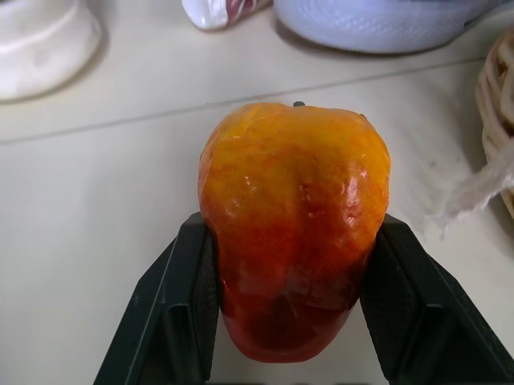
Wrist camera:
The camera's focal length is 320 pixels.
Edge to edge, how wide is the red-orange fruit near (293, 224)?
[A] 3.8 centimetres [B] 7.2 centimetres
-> A
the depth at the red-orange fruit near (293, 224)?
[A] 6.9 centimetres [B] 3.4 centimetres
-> A
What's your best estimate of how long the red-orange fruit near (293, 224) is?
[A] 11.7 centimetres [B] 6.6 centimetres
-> B
